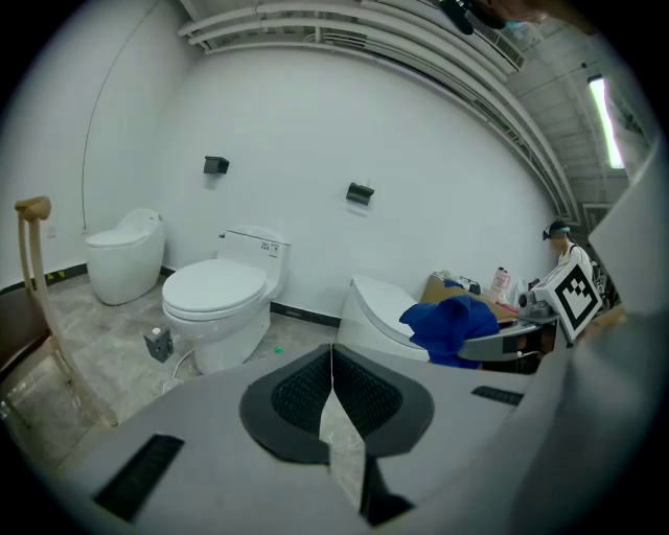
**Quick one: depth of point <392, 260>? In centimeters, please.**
Approx. 120.1 cm

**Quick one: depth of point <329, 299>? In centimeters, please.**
Approx. 124.7 cm

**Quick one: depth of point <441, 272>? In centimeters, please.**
Approx. 123.0 cm

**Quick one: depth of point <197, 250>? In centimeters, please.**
Approx. 109.4 cm

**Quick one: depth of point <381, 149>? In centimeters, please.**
Approx. 100.1 cm

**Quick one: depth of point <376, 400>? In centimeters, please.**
Approx. 5.9 cm

